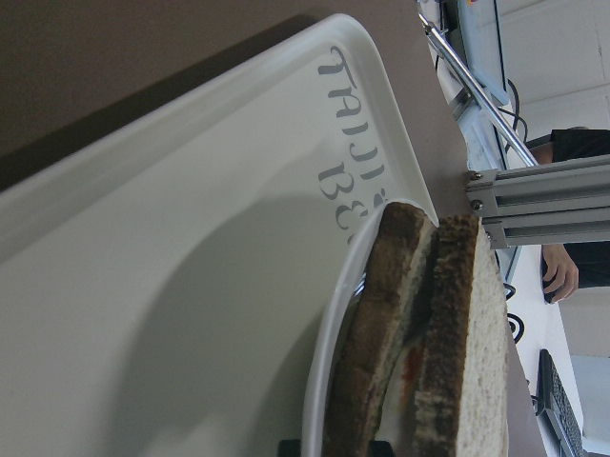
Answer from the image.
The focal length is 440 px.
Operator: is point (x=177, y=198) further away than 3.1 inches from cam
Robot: Yes.
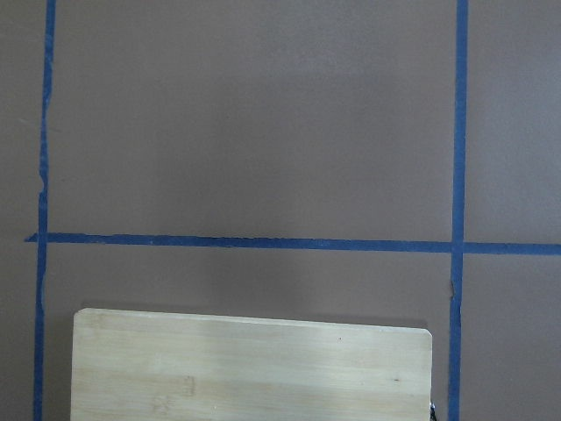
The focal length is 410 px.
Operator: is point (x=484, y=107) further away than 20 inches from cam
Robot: No.
